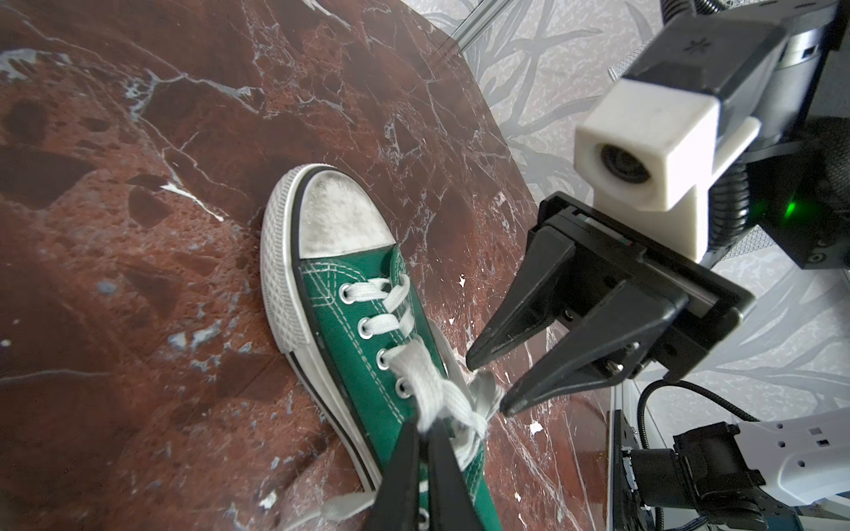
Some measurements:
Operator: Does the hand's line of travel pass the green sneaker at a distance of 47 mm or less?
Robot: Yes
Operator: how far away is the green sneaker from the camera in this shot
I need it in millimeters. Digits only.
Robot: 145
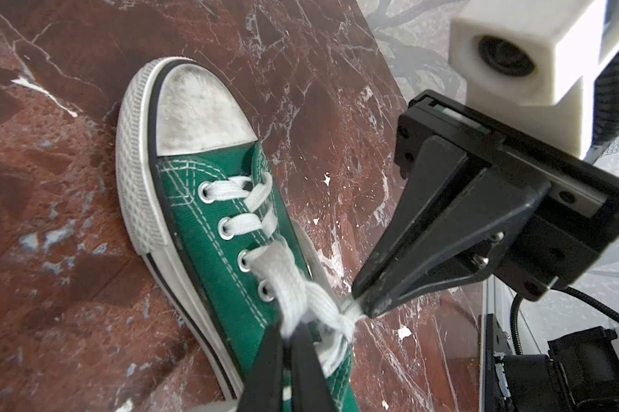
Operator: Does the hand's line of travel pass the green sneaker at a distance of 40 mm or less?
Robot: Yes
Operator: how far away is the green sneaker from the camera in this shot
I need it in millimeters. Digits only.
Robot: 145
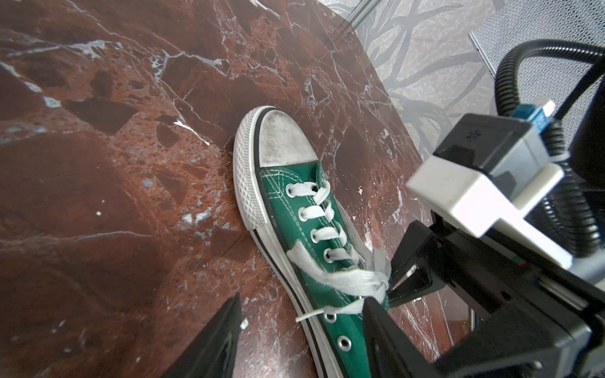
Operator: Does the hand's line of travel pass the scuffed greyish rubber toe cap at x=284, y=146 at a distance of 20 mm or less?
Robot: No
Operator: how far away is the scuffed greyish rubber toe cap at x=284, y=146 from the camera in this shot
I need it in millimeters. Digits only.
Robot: 163
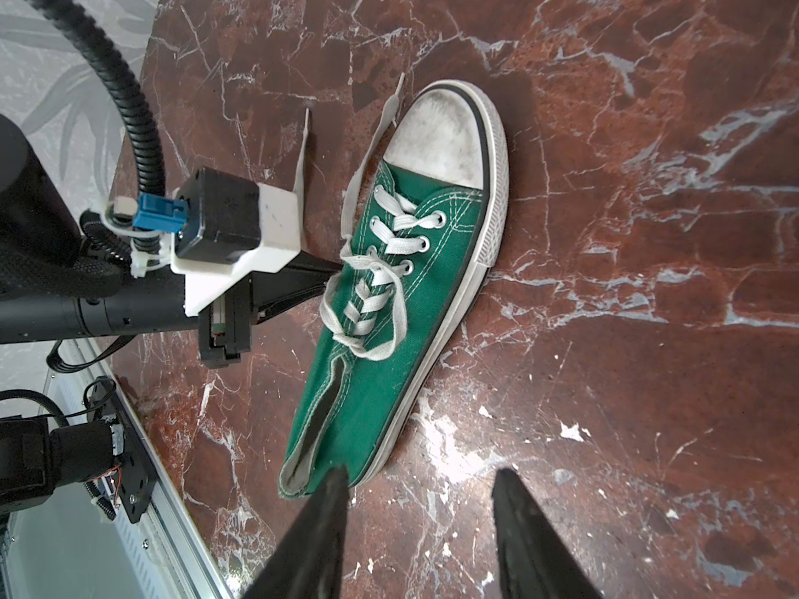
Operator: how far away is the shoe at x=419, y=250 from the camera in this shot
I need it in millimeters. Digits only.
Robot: 223
